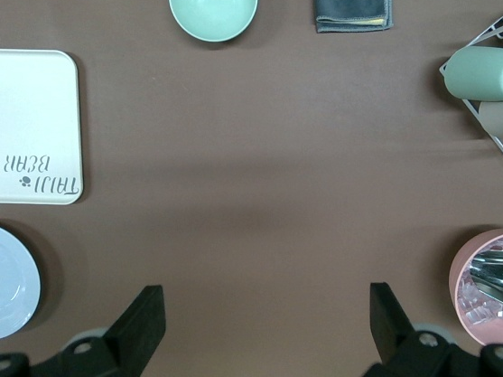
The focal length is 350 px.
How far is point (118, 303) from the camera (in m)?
0.64
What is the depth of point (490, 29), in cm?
56.5
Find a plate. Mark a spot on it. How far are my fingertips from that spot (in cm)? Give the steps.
Where the fingertips would meet: pixel (268, 288), depth ≈ 16.4 cm
Plate: pixel (19, 270), depth ≈ 61.3 cm
Ahead = object depth - fingertip depth = 61.3 - 16.4 = 44.9 cm
Right of the fingertips ≈ -47.1 cm
Down from the fingertips ≈ 13.4 cm
Distance = √(ahead² + right² + down²) = √(44.9² + (-47.1)² + 13.4²) = 66.4 cm
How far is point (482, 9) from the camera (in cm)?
56.3
